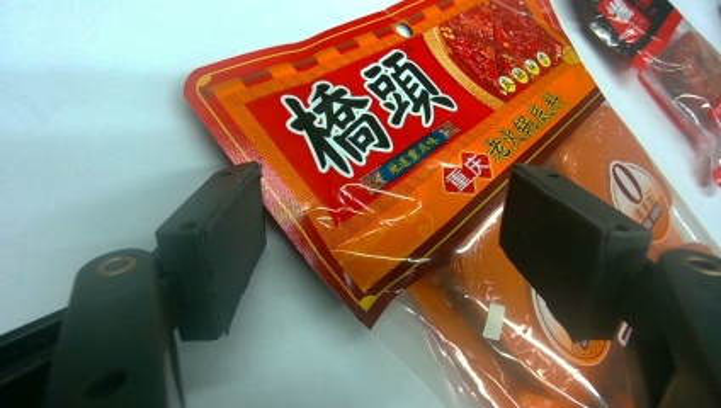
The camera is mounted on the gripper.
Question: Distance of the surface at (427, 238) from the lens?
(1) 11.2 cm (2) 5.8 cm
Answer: 1

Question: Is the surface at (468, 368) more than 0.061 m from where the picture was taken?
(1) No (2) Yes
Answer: 2

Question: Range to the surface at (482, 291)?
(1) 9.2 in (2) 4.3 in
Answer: 2

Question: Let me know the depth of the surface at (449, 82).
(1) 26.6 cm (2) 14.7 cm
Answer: 2

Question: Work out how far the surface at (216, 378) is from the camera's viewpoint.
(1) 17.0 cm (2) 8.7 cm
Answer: 2

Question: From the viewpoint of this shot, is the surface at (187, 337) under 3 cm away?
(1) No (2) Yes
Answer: 1

